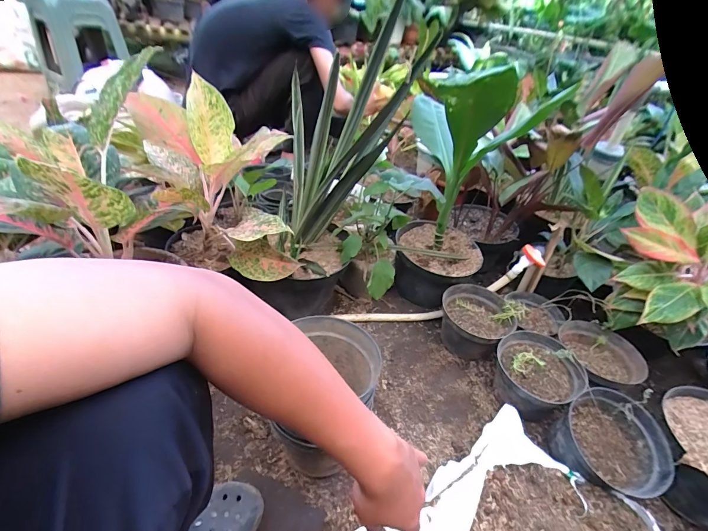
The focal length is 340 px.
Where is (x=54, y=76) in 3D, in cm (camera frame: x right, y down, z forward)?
(-143.6, -90.6, 163.6)

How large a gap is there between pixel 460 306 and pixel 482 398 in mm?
224

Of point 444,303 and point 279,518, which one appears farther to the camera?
point 444,303

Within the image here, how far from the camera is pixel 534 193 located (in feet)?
3.090

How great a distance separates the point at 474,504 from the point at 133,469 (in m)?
0.506

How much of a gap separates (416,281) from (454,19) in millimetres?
1674

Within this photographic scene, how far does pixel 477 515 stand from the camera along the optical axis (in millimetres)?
507

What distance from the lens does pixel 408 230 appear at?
989 mm

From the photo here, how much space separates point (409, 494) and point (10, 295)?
369 mm

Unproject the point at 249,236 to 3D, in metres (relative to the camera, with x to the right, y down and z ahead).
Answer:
(-0.200, -0.055, 0.651)

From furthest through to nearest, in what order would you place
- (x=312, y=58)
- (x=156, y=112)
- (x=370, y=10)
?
(x=370, y=10) → (x=312, y=58) → (x=156, y=112)

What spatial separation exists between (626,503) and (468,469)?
27.8cm

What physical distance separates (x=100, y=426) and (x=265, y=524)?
1.500 feet

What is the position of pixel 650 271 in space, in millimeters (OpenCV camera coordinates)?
(659, 12, 757)

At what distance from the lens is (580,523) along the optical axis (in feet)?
1.806

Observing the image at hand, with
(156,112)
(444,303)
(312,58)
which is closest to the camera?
(156,112)

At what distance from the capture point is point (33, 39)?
5.654ft

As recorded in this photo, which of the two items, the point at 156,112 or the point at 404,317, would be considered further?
the point at 404,317

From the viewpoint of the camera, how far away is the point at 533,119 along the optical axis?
0.661 meters

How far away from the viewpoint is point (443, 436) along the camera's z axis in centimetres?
69.3

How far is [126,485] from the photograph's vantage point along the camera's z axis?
215 millimetres

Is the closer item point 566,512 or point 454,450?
point 566,512

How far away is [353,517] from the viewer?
1.858 ft
